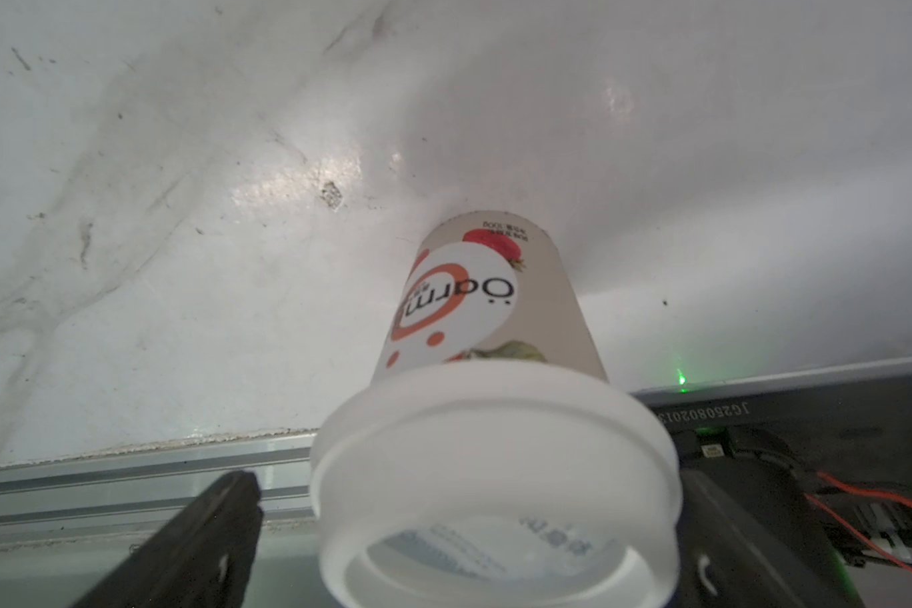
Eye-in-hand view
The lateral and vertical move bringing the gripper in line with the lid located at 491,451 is 0.3 cm to the right and 3.6 cm up.
